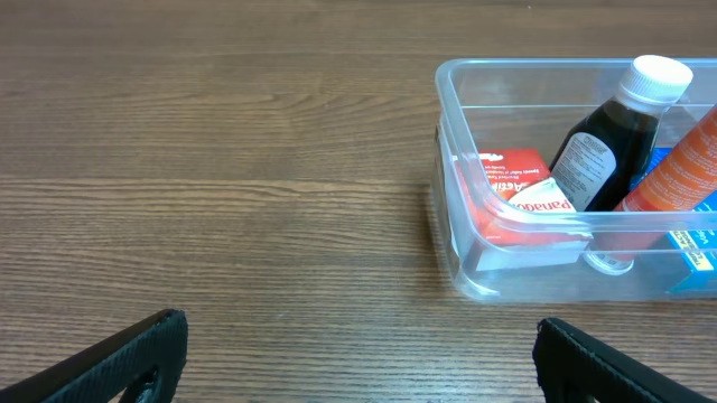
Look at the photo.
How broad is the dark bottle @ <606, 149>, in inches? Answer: About 1.6 in
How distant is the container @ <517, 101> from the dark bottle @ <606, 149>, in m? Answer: About 0.065 m
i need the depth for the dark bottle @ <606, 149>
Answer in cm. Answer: About 22.7 cm
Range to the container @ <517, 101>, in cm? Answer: About 25.4 cm
